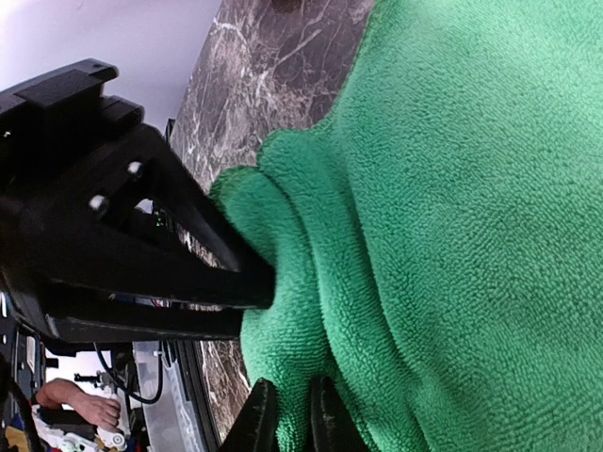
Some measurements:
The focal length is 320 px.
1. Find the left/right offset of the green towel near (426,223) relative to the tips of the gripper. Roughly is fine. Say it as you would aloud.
Three centimetres right
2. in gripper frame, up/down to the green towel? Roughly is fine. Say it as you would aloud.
Six centimetres up
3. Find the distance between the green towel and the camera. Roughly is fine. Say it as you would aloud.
Eight centimetres
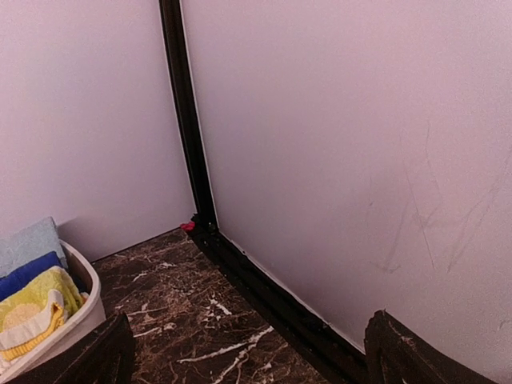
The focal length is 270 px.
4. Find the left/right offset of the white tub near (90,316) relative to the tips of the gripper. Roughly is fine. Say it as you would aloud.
Eighteen centimetres left
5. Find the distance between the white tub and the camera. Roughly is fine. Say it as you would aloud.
Twenty-five centimetres
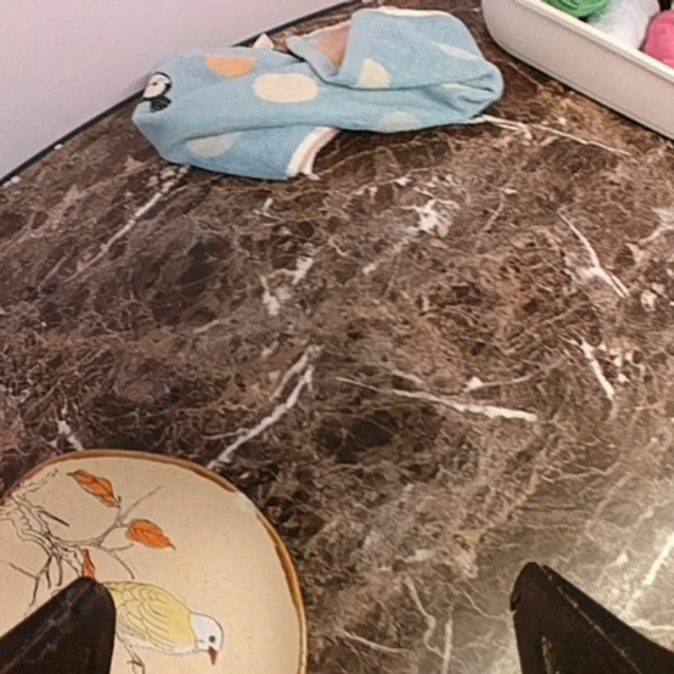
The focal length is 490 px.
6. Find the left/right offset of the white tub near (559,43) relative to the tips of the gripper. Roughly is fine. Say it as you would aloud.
Nineteen centimetres right
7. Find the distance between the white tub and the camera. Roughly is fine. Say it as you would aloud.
Thirty centimetres
